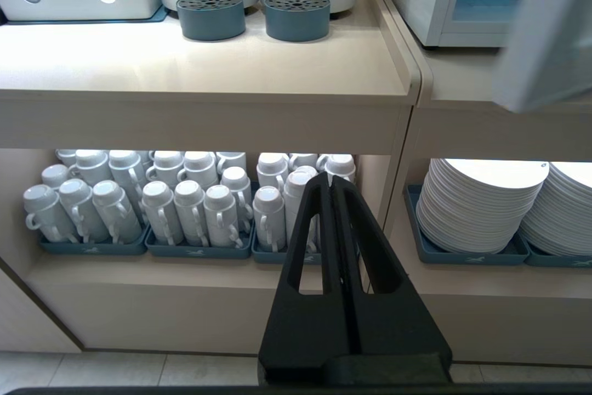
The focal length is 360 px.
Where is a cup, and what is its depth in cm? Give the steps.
Location: (46, 218)
Edge pixels: (30, 187), (58, 242)
Apparent span = √((58 - 30)² + (242 - 187)²) = 62 px
Actual span ≈ 14.3 cm
Distance = focal length × actual span / apparent span = 360 × 14.3 / 62 = 83.0 cm
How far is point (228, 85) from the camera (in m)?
0.503
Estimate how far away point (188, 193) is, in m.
0.829
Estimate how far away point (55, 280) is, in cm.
87.0
